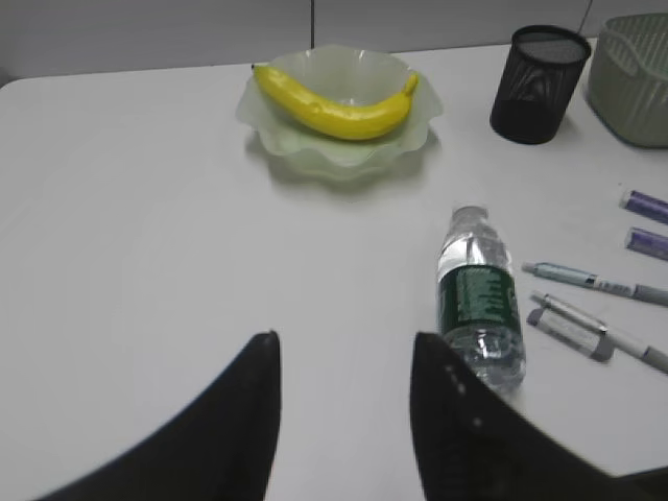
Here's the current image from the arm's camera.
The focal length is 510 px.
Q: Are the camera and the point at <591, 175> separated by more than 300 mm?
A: Yes.
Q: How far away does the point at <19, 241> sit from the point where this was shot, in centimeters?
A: 47.4 cm.
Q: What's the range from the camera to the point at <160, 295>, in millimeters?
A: 435 mm.
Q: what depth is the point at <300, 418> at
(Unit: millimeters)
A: 365 mm.
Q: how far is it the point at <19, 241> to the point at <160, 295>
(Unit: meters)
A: 0.154 m.
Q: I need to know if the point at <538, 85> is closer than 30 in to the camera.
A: Yes.
